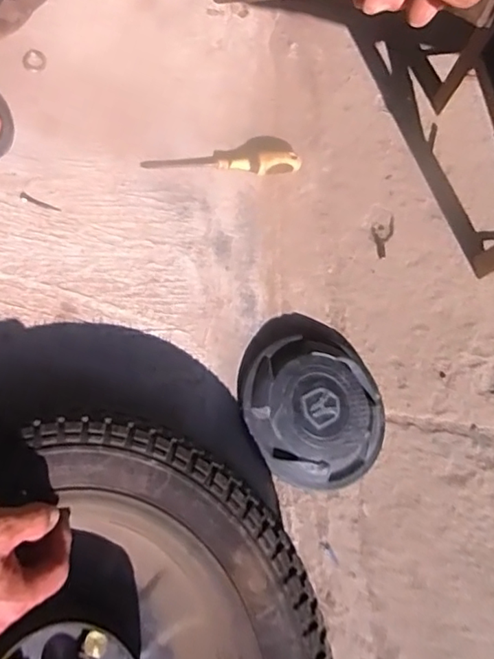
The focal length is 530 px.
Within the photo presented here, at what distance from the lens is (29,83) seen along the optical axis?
607 millimetres

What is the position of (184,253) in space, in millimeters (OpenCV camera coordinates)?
(-79, -98, 642)

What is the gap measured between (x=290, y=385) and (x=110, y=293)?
22.8cm

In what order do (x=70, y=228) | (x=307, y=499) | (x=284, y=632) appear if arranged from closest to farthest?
(x=284, y=632)
(x=70, y=228)
(x=307, y=499)

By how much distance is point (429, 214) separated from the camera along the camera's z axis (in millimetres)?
744

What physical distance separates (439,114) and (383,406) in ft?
1.42

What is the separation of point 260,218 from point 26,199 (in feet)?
0.99

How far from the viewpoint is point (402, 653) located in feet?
2.15

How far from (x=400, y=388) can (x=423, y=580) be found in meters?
0.19

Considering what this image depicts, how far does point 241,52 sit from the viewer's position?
72.7 cm

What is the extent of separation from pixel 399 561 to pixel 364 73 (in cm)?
64.1

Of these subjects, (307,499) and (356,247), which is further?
(356,247)

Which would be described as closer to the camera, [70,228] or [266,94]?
[70,228]

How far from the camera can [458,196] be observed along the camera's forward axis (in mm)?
752

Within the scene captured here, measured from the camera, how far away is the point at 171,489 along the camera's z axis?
514 mm

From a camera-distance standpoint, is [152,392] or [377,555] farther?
[377,555]

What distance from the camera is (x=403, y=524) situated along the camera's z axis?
2.214ft

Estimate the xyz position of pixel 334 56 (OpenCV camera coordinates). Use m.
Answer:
(0.136, -0.429, 0.776)

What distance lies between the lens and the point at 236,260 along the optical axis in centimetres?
67.3

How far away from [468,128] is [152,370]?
0.57 meters

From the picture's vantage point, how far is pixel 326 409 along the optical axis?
2.079ft

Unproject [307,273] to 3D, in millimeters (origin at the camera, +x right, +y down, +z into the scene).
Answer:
(74, -81, 705)

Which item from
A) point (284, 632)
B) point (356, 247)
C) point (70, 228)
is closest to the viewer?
point (284, 632)
